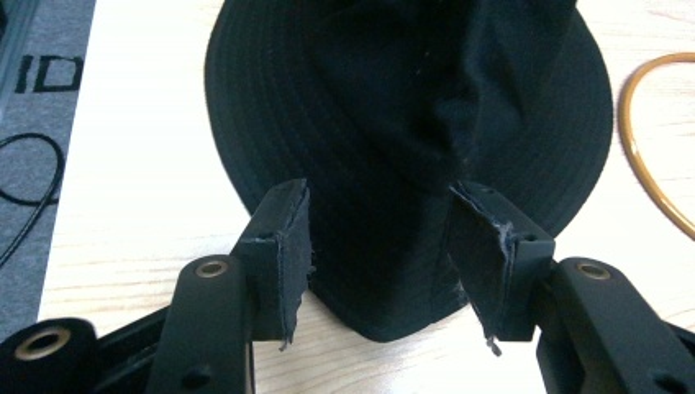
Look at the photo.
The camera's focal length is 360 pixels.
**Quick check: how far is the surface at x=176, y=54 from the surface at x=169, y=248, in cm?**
12.2cm.

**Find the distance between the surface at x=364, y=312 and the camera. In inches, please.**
6.1in.

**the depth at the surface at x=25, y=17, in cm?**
94.4cm.

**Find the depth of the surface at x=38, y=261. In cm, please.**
74.1cm.

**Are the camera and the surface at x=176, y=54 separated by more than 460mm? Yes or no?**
No.

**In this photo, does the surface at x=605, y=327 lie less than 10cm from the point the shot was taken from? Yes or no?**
Yes.

